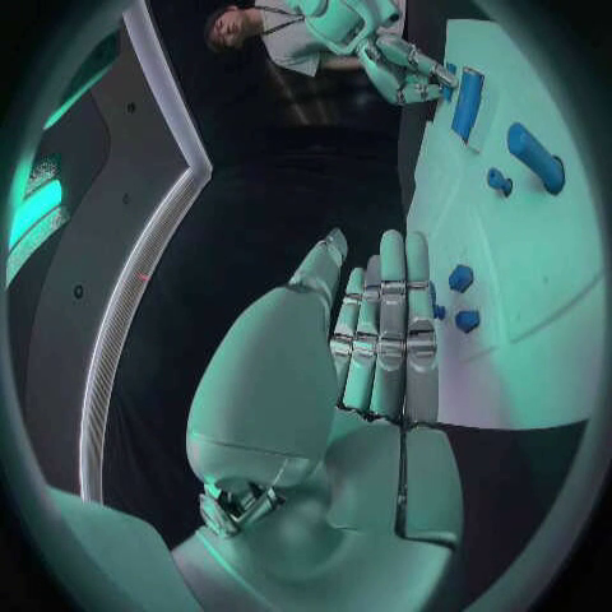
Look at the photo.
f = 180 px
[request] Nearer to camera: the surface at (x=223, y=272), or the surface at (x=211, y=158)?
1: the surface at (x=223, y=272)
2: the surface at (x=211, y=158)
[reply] 1
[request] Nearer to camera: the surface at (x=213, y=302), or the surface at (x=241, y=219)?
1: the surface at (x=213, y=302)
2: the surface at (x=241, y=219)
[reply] 1
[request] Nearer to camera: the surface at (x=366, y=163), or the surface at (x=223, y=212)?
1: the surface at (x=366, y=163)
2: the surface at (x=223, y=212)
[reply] 1
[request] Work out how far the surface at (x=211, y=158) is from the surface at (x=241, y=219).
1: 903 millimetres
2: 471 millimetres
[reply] 1
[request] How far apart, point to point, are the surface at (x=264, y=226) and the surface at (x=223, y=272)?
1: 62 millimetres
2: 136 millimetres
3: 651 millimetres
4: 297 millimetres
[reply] 4
